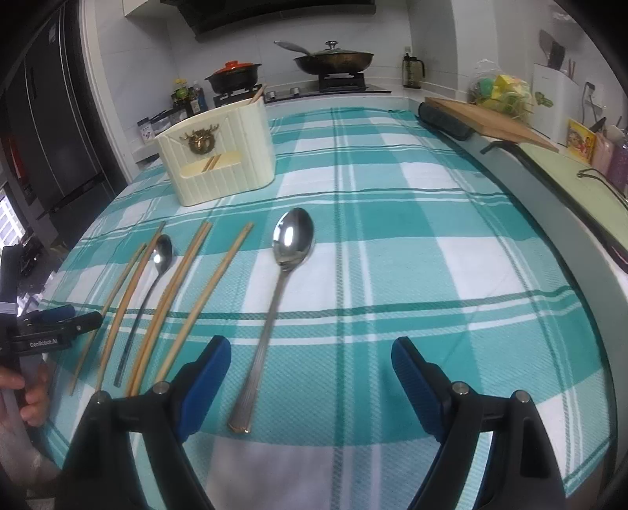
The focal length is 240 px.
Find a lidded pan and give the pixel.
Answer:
(334, 59)

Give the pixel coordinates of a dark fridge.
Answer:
[47, 137]

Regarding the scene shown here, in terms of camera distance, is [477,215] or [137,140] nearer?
[477,215]

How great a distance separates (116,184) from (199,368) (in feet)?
3.458

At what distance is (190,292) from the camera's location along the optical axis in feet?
0.688

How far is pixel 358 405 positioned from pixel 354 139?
1.503 ft

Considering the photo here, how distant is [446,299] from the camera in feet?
0.546

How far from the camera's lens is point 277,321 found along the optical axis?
0.178 meters

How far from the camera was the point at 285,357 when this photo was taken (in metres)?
0.157

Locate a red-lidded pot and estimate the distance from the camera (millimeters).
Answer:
(235,74), 677 millimeters

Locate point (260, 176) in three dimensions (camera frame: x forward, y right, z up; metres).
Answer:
(0.316, -0.070, 0.133)

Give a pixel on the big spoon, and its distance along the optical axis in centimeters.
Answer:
(290, 243), 21.2 centimeters

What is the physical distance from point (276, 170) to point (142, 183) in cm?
42.5

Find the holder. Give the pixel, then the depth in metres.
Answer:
(220, 165), 0.292 metres

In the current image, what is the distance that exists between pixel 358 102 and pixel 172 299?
2.329 feet

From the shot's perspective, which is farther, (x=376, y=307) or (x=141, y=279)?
(x=141, y=279)

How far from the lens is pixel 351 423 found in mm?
121

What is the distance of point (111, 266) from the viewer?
0.874ft

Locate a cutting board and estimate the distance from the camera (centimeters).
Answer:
(487, 121), 27.6 centimeters

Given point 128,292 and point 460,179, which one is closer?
point 128,292

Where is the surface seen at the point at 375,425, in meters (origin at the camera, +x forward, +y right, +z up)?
(0.117, 0.038, -0.090)

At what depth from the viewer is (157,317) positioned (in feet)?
0.614

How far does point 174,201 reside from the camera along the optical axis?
35.9cm
